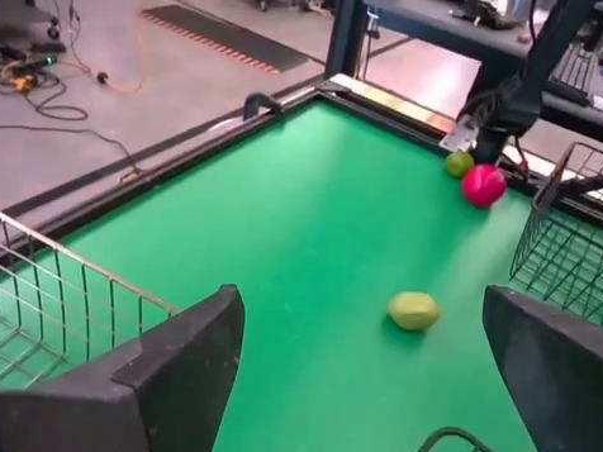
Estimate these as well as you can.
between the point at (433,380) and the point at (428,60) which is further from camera the point at (428,60)
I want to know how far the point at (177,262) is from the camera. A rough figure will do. 0.51 m
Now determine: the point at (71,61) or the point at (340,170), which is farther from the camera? the point at (71,61)
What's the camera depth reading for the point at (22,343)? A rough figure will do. 0.41 m
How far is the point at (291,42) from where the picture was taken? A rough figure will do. 4.07 m
